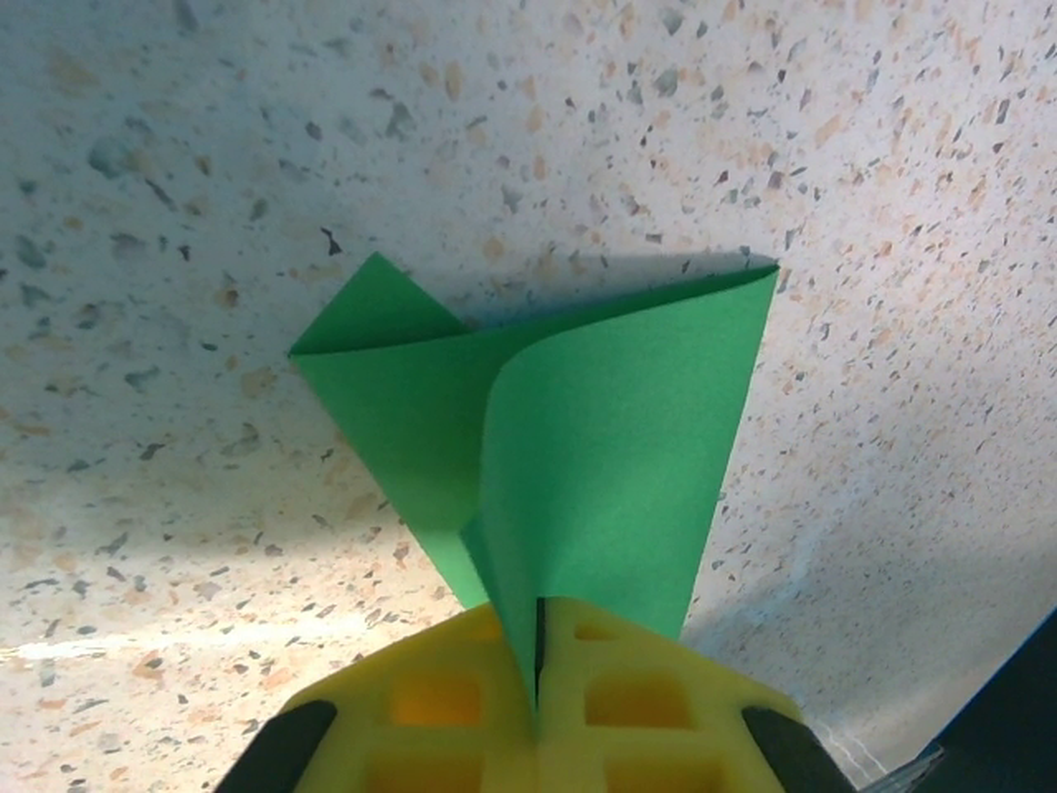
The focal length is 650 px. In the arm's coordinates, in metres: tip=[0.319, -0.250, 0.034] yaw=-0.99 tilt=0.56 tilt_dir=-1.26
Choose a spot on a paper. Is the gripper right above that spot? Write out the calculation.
Paper: at (611, 430)
Where the gripper would land: (474, 541)
Offset right in the image ≈ 0.025 m
Offset up in the image ≈ 0.016 m
Image right, in the arm's axes = (cos(yaw), sin(yaw)) = (cos(-0.99), sin(-0.99)) = (0.549, -0.836)
Image up, in the arm's axes = (-sin(yaw), cos(yaw)) = (0.836, 0.549)
Move = offset right · image right + offset up · image up = 0.025 · (0.549, -0.836) + 0.016 · (0.836, 0.549) = (0.027, -0.012) m
Target = tip + move = (0.319, -0.250) + (0.027, -0.012) = (0.346, -0.262) m
Distance to move = √(0.027² + (-0.012)²) = 0.030 m
Lined up (within 0.02 m)? 0.030 ≥ 0.02, so no
